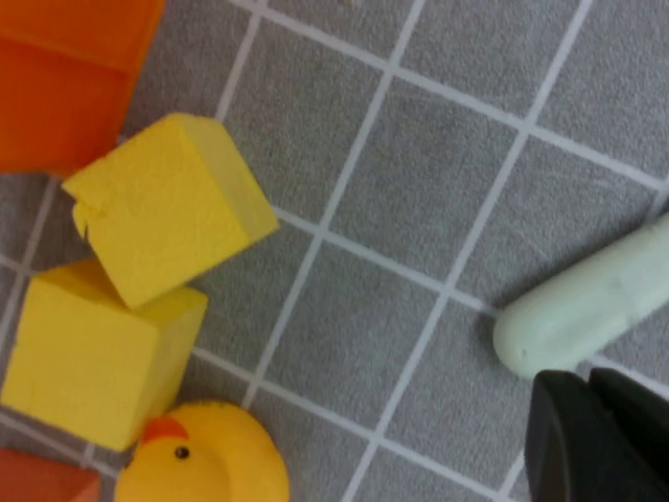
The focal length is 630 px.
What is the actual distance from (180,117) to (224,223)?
2.6 cm

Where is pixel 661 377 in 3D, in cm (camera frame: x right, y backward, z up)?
(8.8, -17.0, -3.1)

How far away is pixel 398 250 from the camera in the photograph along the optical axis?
0.575 ft

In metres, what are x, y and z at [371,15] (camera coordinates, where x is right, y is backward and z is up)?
(0.011, -0.169, 0.065)

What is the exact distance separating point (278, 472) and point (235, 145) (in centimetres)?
9.2

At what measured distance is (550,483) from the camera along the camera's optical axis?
9.9 centimetres

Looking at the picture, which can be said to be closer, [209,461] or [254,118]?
[209,461]

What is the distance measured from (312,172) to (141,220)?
0.05 meters

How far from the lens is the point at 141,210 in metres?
0.15

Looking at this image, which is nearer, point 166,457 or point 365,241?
point 166,457

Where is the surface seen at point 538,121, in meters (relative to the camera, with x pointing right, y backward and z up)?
(0.055, -0.167, 0.036)

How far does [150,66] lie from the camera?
7.02 inches

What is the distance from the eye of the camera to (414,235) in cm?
17.4

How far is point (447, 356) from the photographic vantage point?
17.7 cm

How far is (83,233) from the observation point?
0.15 m

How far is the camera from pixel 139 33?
169 millimetres

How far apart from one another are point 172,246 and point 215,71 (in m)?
0.06

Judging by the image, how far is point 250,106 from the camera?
0.18 meters

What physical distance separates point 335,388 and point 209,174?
0.07 m

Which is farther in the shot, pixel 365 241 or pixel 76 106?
pixel 365 241

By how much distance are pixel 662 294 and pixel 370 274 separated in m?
0.07
